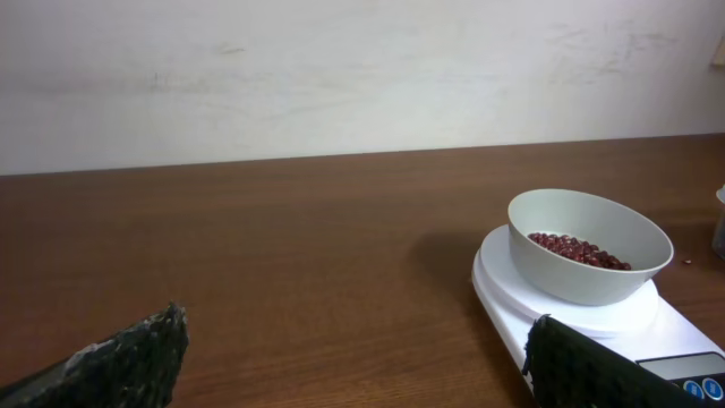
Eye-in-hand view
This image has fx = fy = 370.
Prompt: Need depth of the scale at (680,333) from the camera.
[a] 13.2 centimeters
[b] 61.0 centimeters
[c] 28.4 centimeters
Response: [c] 28.4 centimeters

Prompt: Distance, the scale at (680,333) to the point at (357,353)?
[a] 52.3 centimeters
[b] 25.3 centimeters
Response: [b] 25.3 centimeters

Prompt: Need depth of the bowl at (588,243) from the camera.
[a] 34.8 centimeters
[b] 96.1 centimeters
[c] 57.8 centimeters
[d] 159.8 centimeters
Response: [a] 34.8 centimeters

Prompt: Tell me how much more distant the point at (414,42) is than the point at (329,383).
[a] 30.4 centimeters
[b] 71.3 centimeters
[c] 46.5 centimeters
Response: [a] 30.4 centimeters

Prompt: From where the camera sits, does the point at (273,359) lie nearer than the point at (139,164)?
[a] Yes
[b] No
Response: [a] Yes

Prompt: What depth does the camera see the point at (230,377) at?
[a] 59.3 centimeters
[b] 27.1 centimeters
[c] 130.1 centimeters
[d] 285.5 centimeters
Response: [b] 27.1 centimeters

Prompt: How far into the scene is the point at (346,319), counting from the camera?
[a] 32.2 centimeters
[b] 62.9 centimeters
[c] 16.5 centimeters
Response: [a] 32.2 centimeters

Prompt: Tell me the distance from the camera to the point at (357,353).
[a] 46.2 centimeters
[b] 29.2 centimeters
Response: [b] 29.2 centimeters

